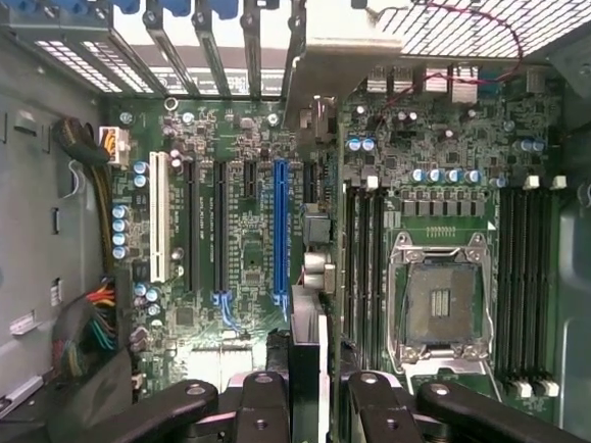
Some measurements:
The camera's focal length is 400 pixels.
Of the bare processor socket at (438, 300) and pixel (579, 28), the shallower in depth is pixel (579, 28).
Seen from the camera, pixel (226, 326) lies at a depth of 11.0 inches.
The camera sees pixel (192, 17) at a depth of 6.6 inches.
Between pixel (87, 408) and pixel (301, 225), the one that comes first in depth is pixel (87, 408).
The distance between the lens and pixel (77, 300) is 8.7 inches.
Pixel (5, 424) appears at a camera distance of 6.3 inches.
